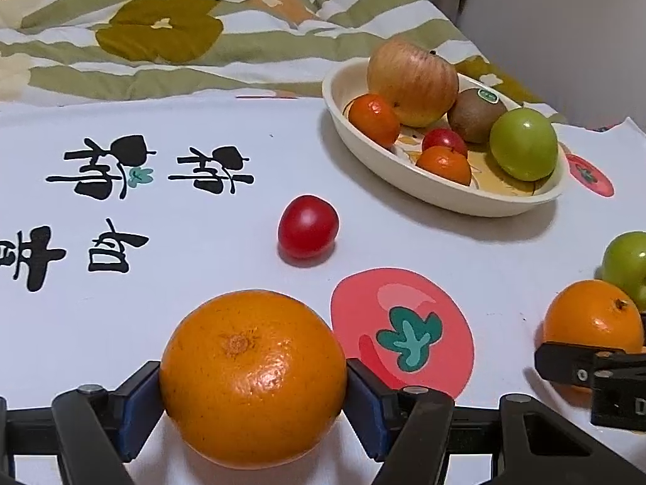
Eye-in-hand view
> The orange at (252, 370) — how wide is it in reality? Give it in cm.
5.3 cm
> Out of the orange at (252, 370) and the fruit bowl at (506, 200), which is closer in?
the orange
